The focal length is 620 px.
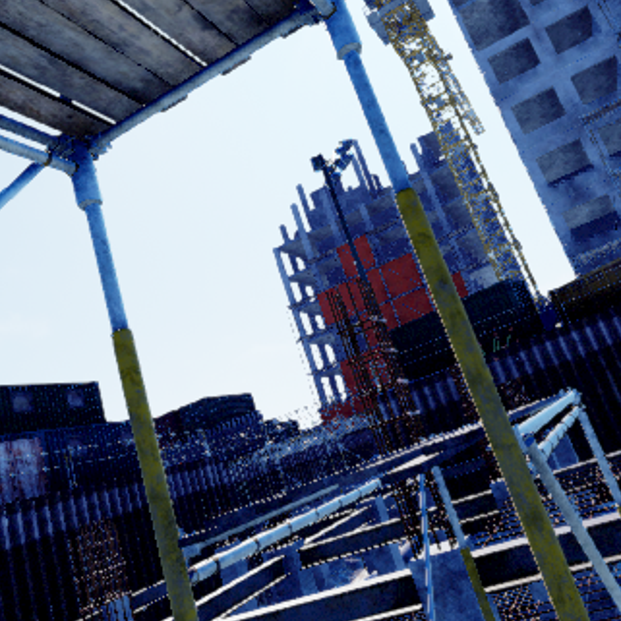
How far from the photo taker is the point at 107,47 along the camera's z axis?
8.47ft

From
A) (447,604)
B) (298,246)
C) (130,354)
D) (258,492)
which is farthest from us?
(298,246)

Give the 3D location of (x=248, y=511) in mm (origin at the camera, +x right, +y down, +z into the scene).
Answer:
(-244, 802, 2600)

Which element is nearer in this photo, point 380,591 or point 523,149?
point 380,591

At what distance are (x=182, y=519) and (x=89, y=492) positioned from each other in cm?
478

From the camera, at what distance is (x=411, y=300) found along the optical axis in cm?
6461

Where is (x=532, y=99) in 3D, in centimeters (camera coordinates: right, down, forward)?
(1527, -1453, 4068)

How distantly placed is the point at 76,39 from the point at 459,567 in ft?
20.9

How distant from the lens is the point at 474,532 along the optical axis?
23.8 metres

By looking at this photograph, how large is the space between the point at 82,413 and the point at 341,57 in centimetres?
2949

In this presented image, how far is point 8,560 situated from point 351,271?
5236 centimetres

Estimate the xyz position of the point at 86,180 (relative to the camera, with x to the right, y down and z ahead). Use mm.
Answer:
(-1110, -658, 3084)

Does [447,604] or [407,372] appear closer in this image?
[447,604]

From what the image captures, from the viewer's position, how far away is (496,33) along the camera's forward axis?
46.0 meters

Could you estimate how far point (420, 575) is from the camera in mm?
7041

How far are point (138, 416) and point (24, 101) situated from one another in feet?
4.92

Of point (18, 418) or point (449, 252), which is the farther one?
point (449, 252)

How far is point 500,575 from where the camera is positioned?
6.93 metres

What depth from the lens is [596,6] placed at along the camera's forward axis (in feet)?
124

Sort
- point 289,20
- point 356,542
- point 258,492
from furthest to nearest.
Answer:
point 258,492, point 356,542, point 289,20

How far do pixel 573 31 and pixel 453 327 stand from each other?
47539 millimetres

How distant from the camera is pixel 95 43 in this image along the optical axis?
2.54m

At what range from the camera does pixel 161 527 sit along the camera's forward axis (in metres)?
2.74
